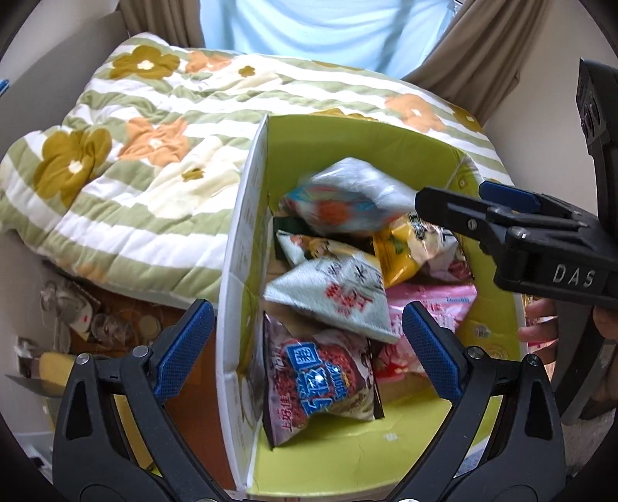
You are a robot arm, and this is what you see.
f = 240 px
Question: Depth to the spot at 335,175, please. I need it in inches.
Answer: around 8.5 in

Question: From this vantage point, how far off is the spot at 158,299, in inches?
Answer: around 18.1 in

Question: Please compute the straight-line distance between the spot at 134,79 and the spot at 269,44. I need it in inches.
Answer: around 30.8 in

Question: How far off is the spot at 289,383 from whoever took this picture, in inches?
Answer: around 5.9 in

